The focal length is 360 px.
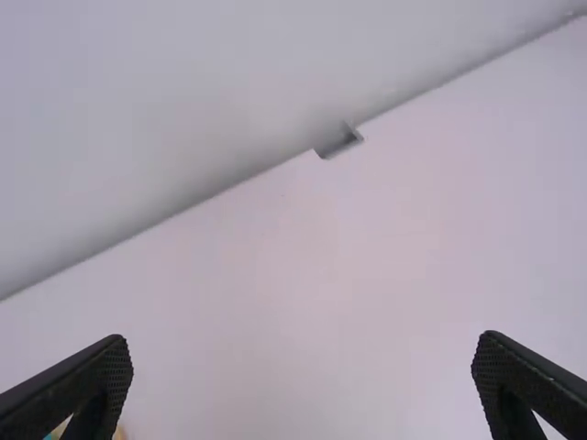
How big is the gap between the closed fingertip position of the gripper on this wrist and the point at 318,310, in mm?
273

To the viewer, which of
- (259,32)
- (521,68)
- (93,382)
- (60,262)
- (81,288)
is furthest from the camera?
(521,68)

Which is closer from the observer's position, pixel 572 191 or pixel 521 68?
pixel 572 191

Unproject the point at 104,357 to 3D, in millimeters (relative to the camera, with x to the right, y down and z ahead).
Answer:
(-46, 31, 82)

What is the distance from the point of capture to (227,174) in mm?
484

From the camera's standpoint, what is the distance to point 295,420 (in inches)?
12.18

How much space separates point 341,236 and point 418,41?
0.28 meters

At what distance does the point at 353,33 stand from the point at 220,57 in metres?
0.16

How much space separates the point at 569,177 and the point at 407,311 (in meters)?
0.24

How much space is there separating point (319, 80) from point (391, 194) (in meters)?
0.17

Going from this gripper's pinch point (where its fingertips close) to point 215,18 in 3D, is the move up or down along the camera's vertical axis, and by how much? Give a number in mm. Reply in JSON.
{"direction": "up", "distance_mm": 232}

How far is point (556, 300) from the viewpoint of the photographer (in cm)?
32.7

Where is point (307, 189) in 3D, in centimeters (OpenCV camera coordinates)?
(0.8, -4.3, 45.4)

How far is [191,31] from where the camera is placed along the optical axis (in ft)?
1.12

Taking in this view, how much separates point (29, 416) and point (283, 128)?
1.446 feet

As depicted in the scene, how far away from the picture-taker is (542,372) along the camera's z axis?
6.9 centimetres

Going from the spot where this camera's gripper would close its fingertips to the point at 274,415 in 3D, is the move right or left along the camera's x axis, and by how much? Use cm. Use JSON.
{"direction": "left", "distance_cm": 2.4}

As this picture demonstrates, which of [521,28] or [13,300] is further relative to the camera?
[521,28]

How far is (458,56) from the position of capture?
0.52m

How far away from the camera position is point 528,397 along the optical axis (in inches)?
2.87

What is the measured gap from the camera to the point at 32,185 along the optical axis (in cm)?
37.8

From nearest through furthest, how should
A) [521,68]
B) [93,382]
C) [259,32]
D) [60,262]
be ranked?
[93,382]
[259,32]
[60,262]
[521,68]

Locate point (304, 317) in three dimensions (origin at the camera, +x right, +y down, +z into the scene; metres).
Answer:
(0.004, 0.094, 0.360)

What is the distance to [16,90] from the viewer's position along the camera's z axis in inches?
12.33

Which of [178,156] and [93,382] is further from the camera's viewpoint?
[178,156]

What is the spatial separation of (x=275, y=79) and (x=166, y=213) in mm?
228

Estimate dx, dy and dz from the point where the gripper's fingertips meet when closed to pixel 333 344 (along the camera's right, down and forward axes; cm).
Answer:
(3.0, 8.0, 24.5)
